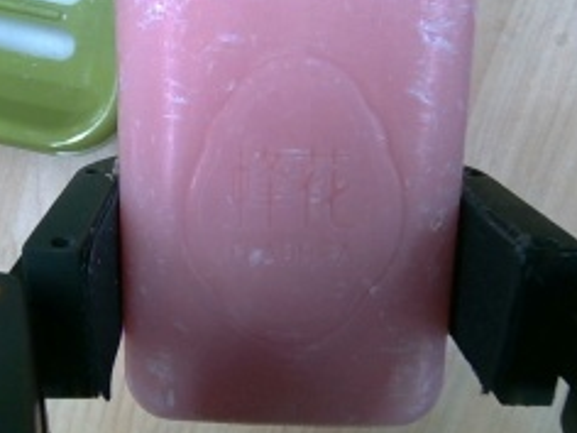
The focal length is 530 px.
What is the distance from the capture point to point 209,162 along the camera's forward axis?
0.223 ft

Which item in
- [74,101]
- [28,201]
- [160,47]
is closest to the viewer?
[160,47]

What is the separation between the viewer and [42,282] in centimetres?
6.4

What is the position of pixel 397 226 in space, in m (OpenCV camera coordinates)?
(0.014, 0.001, 0.074)

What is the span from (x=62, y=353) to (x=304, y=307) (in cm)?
3.3

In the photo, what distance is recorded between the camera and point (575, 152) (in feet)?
0.63

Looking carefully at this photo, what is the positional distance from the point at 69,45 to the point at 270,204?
0.12 meters

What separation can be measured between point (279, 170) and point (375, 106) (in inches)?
0.58

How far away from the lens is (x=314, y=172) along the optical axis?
0.07 metres

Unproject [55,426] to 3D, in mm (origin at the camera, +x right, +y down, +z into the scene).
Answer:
(-91, 82, 200)

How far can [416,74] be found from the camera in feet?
0.23

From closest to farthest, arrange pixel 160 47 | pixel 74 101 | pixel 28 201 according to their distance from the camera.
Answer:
pixel 160 47
pixel 74 101
pixel 28 201

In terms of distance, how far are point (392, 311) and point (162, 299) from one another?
3.2 centimetres

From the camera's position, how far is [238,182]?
0.07 metres

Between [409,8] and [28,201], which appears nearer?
[409,8]

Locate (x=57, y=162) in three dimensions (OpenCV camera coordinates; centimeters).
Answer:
(-8.0, -1.9, 17.5)

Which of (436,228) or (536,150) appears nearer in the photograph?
(436,228)

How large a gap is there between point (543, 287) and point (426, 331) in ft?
0.06

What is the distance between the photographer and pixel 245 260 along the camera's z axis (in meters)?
0.07

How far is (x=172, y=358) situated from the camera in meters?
0.08

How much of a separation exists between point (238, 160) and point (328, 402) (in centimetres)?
3.9

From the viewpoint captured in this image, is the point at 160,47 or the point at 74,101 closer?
the point at 160,47

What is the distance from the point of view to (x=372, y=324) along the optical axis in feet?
0.25
